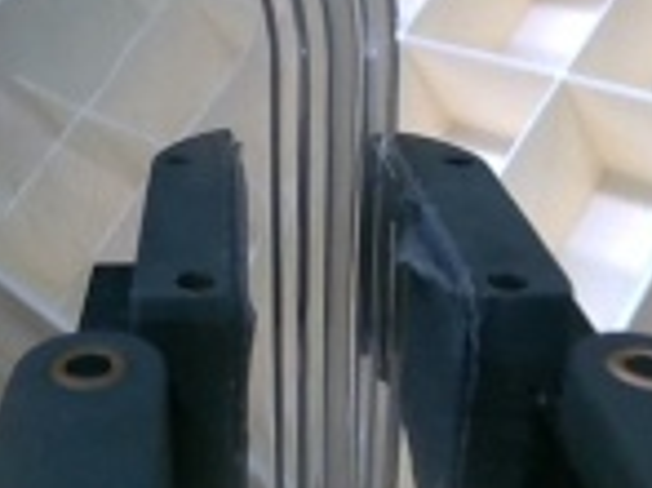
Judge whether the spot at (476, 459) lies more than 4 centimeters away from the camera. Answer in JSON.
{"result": true}
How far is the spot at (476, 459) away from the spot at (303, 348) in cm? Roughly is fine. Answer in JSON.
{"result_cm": 3}
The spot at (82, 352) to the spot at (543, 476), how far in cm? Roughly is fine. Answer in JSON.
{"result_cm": 4}
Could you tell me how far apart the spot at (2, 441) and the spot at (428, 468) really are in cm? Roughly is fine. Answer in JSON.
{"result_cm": 4}
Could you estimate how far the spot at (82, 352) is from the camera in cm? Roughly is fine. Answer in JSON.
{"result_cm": 7}
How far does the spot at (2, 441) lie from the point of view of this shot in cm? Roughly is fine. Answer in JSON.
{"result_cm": 6}
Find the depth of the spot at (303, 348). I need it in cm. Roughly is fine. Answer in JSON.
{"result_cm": 10}
